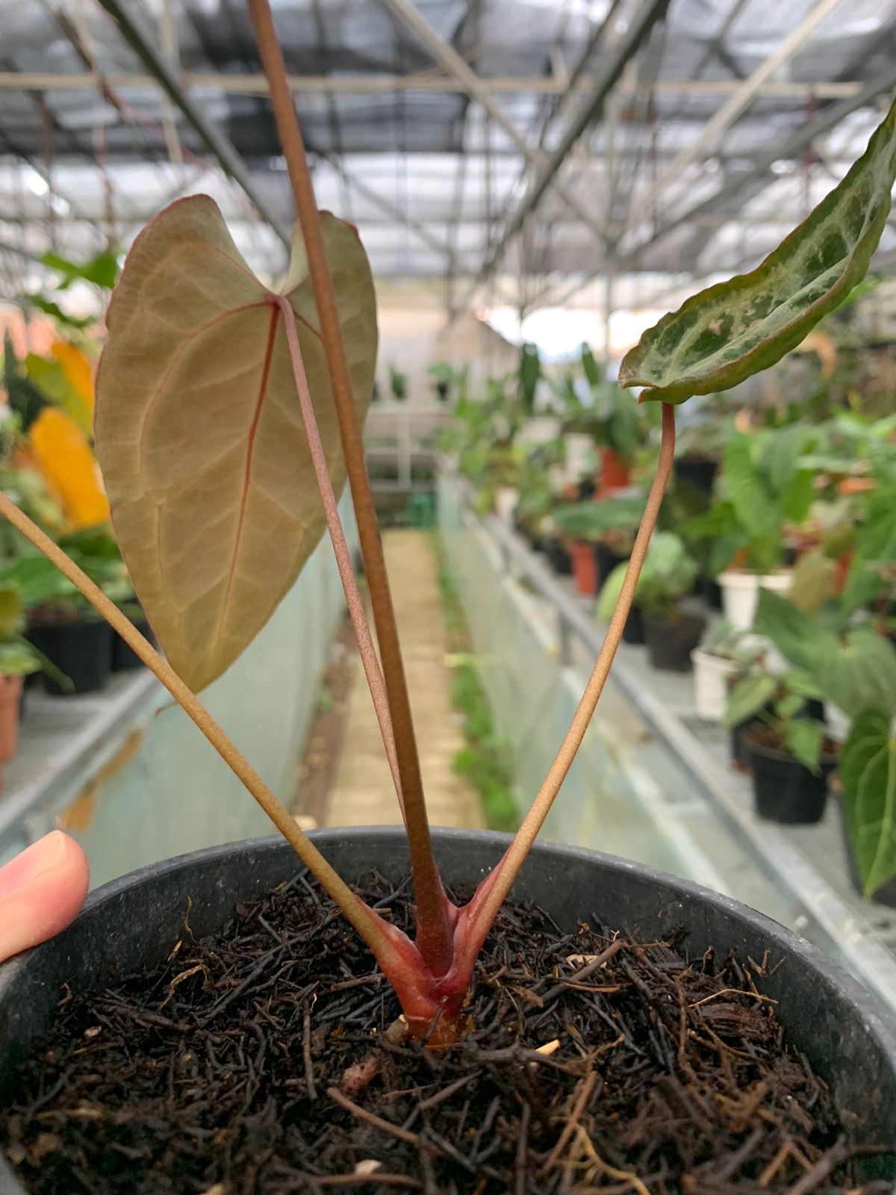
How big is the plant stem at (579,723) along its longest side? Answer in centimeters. 10.3
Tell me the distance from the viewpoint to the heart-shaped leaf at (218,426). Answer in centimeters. 23.9
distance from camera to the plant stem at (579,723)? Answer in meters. 0.221
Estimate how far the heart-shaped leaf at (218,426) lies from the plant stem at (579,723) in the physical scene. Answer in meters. 0.089
